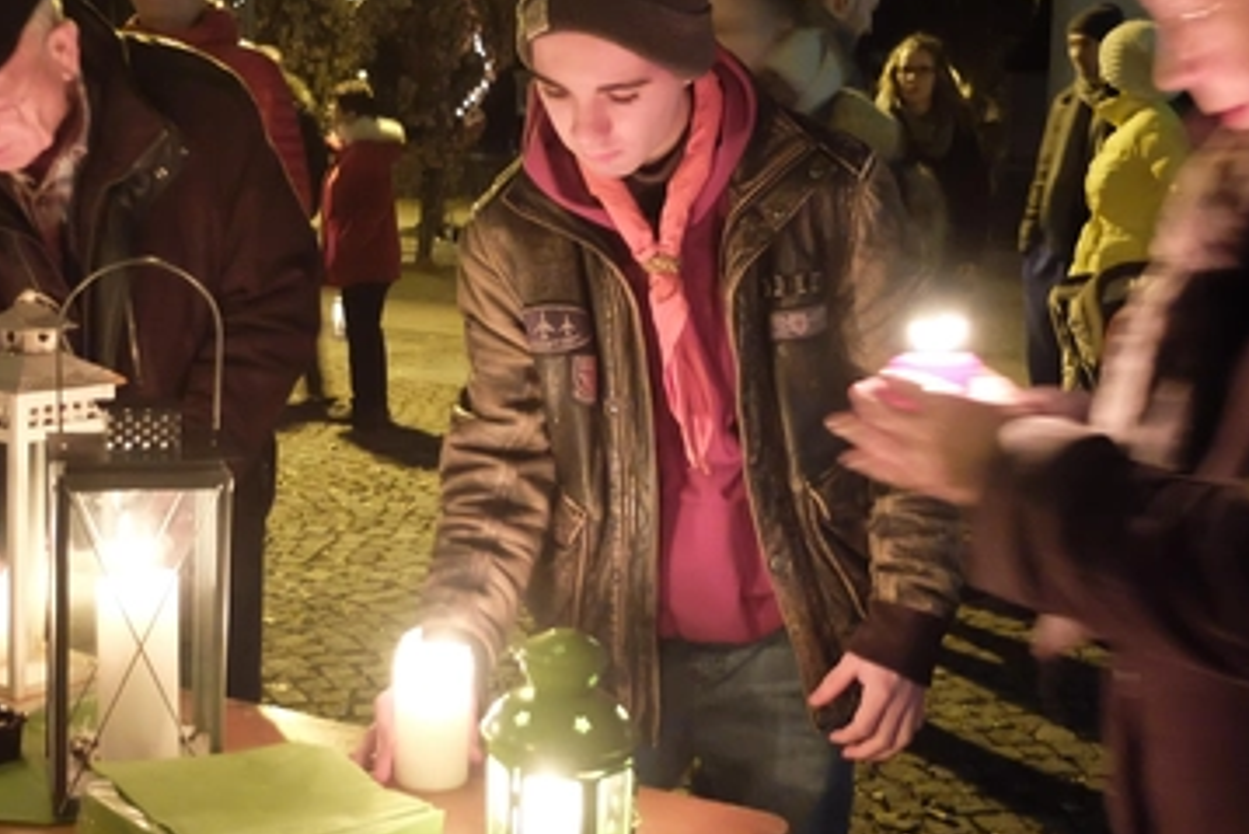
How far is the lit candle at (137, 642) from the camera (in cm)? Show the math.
Edge pixels: (137, 546), (137, 760)
Actual span ≈ 25.5 cm
Apparent span = 760 − 546 = 214 px
Focal length ≈ 1850 px
Distance from the camera = focal length × actual span ÷ apparent span = 1850 × 25.5 ÷ 214 = 220.4 cm
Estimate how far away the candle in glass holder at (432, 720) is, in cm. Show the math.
Edge pixels: (431, 634), (431, 792)
Actual span ≈ 19.5 cm
Apparent span = 792 − 634 = 158 px
Distance from the camera = focal length × actual span ÷ apparent span = 1850 × 19.5 ÷ 158 = 228.3 cm
